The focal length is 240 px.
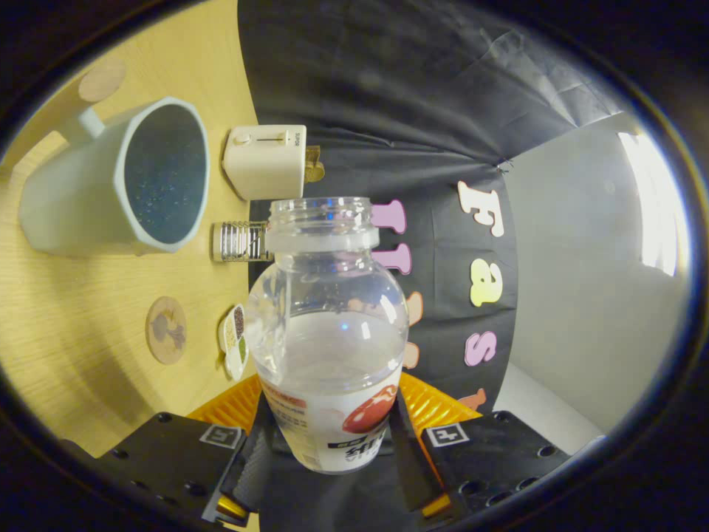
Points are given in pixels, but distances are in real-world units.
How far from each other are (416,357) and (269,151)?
39.49 inches

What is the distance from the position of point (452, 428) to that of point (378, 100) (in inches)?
42.47

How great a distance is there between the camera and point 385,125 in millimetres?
929

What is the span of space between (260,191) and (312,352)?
1.697 ft

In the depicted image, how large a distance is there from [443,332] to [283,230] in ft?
3.620

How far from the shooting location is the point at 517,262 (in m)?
1.326

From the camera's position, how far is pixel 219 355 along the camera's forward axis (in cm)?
34.8

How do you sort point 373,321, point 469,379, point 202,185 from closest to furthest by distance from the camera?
point 373,321, point 202,185, point 469,379

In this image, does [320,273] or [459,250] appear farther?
[459,250]

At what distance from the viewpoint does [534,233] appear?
4.448ft

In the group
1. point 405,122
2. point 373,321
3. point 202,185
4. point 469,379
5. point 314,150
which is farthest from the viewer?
point 469,379

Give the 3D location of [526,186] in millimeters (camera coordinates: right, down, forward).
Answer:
(1244, -663, 1325)

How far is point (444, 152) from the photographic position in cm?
116.7

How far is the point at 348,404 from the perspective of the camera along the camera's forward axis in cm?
7.7

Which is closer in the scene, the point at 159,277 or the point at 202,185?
the point at 202,185

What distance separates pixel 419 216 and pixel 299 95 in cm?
78.7

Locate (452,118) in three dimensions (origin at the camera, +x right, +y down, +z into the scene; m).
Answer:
(0.475, -0.797, 0.867)

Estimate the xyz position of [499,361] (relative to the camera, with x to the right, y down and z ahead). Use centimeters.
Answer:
(90.3, 65.2, 117.9)

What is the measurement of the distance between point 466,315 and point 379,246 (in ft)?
1.951

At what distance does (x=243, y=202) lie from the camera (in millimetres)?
552

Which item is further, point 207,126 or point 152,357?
point 207,126

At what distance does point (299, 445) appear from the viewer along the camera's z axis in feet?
0.300

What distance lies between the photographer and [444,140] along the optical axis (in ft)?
3.444
